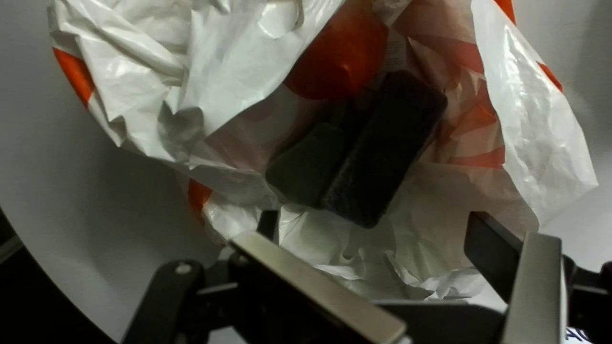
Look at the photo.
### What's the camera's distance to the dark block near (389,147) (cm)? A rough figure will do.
28 cm

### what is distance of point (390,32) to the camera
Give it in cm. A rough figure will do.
26 cm

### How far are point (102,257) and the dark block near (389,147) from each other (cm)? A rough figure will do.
38 cm

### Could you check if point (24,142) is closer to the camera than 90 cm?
yes

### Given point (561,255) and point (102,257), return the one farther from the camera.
point (102,257)

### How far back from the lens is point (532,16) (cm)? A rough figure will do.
27 cm

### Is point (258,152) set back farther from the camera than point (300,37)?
yes

